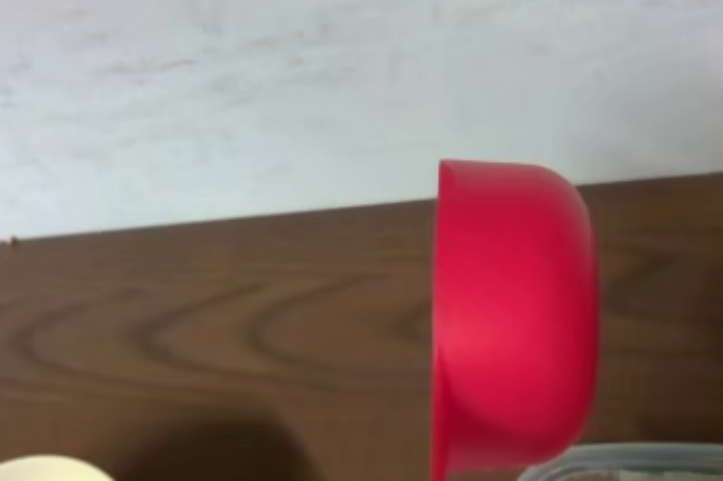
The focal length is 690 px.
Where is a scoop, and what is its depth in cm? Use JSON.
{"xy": [515, 260], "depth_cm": 9.5}
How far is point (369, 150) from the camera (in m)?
0.460
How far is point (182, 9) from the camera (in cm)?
37.8
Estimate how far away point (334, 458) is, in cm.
40.4
